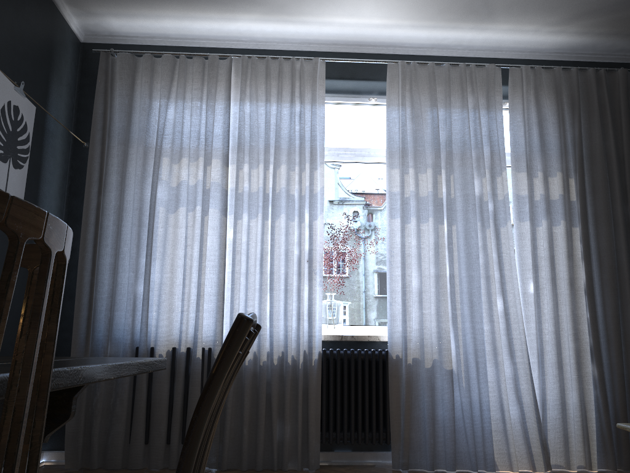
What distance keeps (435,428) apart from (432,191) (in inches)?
61.8

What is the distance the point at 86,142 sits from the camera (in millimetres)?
3894

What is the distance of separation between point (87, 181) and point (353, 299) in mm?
2010

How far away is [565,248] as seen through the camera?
148 inches

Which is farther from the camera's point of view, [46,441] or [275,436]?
[275,436]

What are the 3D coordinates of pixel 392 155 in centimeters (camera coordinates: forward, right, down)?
(380, 54, -63)

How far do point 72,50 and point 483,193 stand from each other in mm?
3059

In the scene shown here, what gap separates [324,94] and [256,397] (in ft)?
6.97

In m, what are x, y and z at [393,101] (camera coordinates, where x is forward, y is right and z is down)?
(3.89, 0.56, -1.02)

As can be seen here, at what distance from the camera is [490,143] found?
12.5 feet

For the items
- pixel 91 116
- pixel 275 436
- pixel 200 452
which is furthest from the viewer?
pixel 91 116

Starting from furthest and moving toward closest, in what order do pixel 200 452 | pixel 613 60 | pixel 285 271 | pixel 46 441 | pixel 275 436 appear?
pixel 613 60
pixel 285 271
pixel 275 436
pixel 46 441
pixel 200 452

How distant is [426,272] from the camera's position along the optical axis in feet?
11.9

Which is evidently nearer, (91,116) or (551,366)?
(551,366)

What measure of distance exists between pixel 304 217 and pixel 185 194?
83 cm

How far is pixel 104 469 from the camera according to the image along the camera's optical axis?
11.0ft

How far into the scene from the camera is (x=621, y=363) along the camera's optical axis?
358cm

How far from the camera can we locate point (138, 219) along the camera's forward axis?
363 centimetres

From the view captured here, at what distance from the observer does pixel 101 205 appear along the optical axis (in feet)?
12.0

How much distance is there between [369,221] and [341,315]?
784mm

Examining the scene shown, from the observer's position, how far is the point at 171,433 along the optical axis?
134 inches

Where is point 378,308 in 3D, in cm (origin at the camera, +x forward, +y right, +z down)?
(400, 47, 46)

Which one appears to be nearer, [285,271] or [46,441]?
[46,441]
